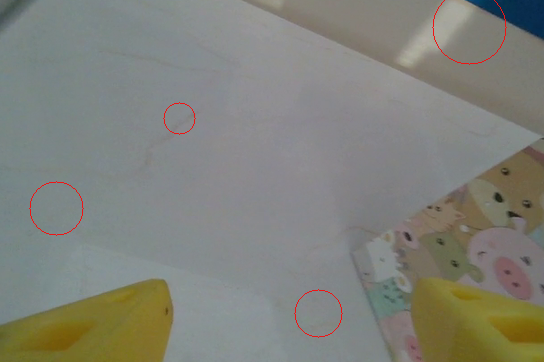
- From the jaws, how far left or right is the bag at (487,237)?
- Right 5.0 inches.
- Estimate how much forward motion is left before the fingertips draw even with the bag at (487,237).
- 4.5 inches.
